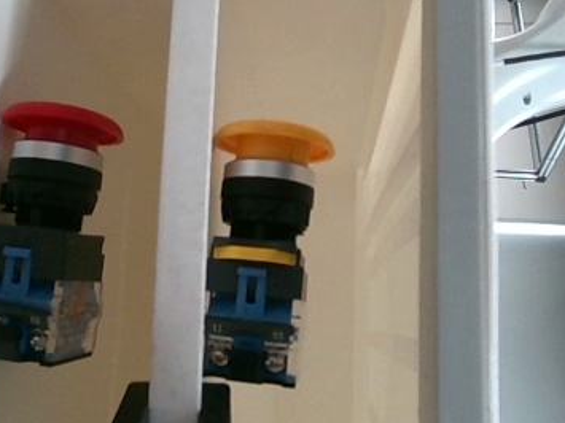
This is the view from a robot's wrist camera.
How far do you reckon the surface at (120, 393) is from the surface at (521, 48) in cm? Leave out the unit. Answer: 48.2
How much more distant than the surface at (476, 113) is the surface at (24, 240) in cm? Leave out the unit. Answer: 3.1
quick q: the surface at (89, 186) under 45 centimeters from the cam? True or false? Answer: true
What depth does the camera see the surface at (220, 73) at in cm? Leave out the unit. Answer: 25.2
